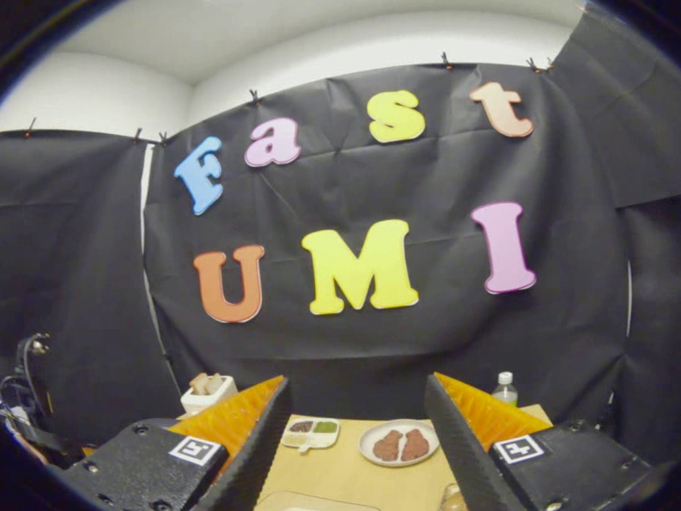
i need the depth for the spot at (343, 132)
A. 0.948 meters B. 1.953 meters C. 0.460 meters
A
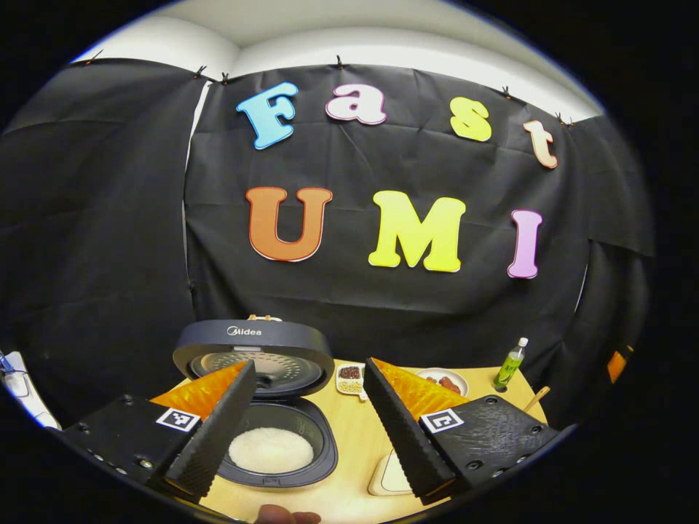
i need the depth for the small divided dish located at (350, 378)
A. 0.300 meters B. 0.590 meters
B
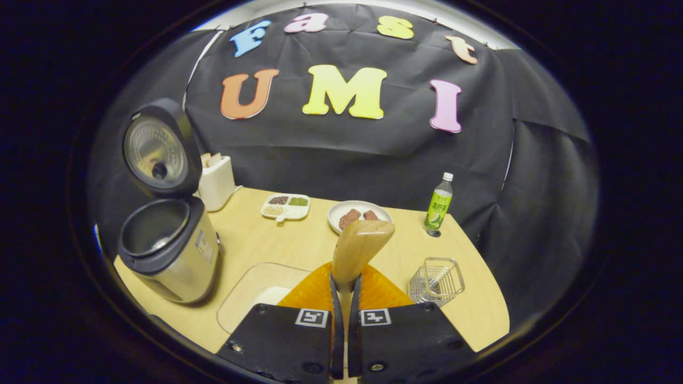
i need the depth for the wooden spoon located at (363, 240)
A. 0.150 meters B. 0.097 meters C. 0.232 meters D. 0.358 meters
B
